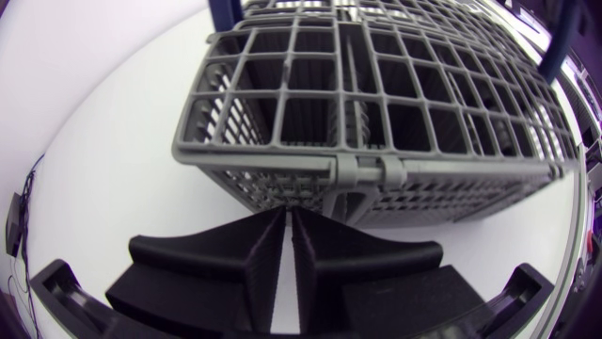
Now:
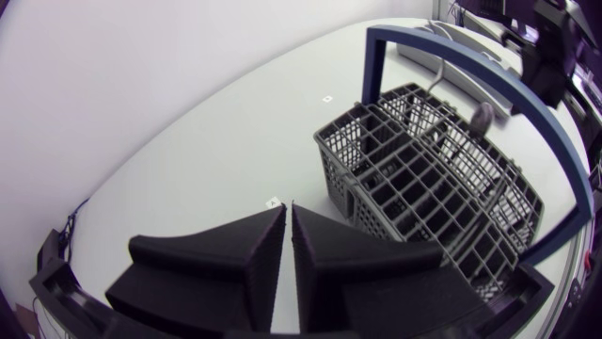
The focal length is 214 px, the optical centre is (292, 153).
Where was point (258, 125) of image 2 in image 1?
[201, 48]
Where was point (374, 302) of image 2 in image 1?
on the gripper
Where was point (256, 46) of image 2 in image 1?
out of view
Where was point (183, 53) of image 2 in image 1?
out of view
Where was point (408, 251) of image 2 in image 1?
on the gripper
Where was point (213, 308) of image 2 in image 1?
on the gripper
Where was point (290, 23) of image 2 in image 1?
out of view
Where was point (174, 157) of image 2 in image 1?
[116, 92]
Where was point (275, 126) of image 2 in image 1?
hidden
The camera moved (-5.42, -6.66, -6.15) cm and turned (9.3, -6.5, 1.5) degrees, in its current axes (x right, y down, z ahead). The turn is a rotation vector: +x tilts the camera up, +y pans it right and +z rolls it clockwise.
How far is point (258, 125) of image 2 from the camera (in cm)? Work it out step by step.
In image 1: (201, 48)
Lens distortion: too large to triangulate
Estimated depth ≈ 41.2 cm
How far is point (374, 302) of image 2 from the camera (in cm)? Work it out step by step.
In image 1: it moves with the camera, so can't triangulate
Estimated depth ≈ 3.2 cm
